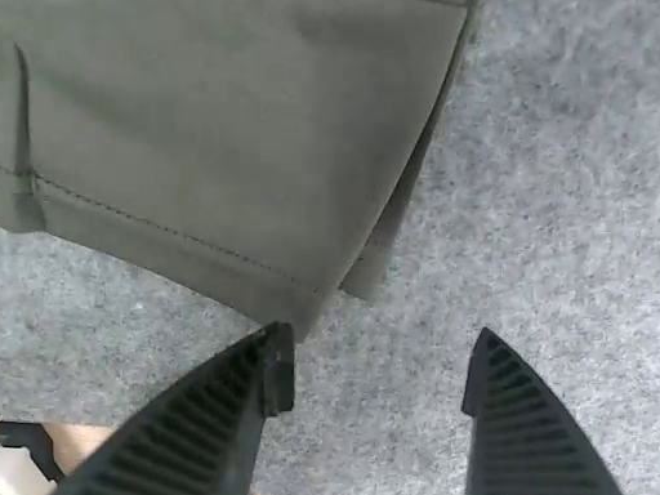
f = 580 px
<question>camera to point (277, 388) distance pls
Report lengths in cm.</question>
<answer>Estimated at 12.2 centimeters.</answer>
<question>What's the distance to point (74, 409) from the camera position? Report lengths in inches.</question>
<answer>Roughly 7.4 inches.</answer>
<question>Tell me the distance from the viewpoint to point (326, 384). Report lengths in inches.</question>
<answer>7.6 inches or so.</answer>
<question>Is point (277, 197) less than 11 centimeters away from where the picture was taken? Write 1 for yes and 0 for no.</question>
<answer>0</answer>
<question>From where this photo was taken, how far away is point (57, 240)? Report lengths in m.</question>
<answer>The camera is 0.171 meters from point (57, 240).</answer>
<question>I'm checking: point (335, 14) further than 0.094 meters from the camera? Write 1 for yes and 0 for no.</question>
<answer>1</answer>
